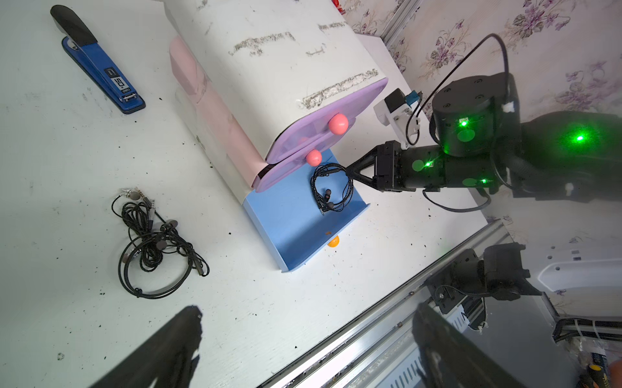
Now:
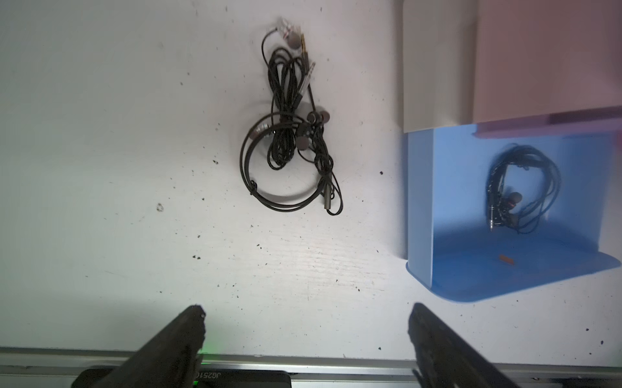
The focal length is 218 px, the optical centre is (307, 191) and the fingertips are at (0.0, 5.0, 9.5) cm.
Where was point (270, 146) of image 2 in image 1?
[140, 259]
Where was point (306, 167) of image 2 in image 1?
[175, 258]
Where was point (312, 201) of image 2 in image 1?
[188, 276]
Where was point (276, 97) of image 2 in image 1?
[133, 230]
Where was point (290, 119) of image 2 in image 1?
[149, 236]
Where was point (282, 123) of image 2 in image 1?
[144, 241]
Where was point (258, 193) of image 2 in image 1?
[144, 293]
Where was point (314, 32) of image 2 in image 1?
[147, 185]
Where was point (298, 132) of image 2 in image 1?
[156, 240]
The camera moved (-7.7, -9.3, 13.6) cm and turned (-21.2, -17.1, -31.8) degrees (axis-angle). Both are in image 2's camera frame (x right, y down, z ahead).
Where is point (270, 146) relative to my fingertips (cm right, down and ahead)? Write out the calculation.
In image 1: (140, 259)
Lens distortion: small, but non-square pixels can throw off triangulation
Estimated depth ≈ 19.0 cm
Right of the camera ≈ -3.2 cm
Down from the camera ≈ -3.7 cm
From the fingertips = (right, down, depth) − fingertips = (-3.2, -3.7, 19.0) − (0.0, 5.0, 9.5) = (-3.2, -8.7, 9.5) cm
Would closing now pinch that exact spot? no
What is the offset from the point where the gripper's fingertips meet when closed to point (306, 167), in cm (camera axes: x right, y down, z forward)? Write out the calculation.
In image 1: (175, 258)
Lens distortion: small
With the camera's turn undone = (175, 258) rotated by (21.2, 17.1, 31.8) degrees = (257, 122)
Parallax in x = 257 − 306 = -49 px
Pixels from centre = 257 − 307 = -50 px
Depth = (focal length × move right − pixels from centre × move ahead) ÷ parallax = (218 × (-7.7) − (-50) × 13.6) ÷ (-49) = (-1678.6 − (-680)) ÷ (-49) = -998.6 ÷ (-49) = 20.4 cm
Right of the camera ≈ 0.0 cm
Down from the camera ≈ -2.1 cm
From the fingertips = (right, down, depth) − fingertips = (0.0, -2.1, 20.4) − (0.0, 5.0, 9.5) = (0.0, -7.1, 10.9) cm
Would closing now pinch that exact spot? no
